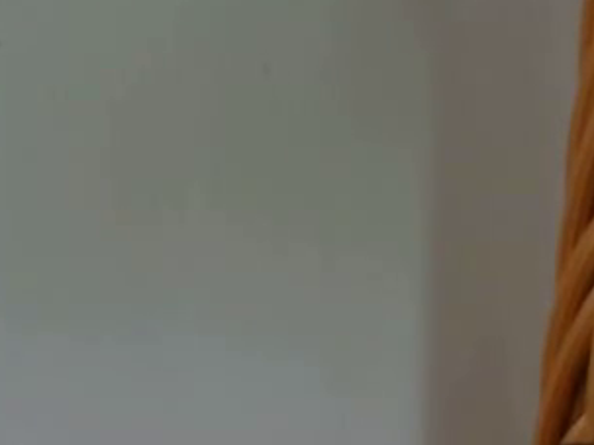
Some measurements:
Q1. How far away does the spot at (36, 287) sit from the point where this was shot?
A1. 19.1 centimetres

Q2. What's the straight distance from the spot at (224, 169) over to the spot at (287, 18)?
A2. 2.8 centimetres

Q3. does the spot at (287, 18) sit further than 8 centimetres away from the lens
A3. yep

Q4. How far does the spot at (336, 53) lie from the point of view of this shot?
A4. 20.7 centimetres

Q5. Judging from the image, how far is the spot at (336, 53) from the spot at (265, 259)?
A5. 3.8 centimetres

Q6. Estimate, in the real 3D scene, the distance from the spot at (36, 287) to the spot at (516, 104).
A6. 8.9 centimetres

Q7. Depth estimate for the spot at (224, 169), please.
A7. 20.3 centimetres

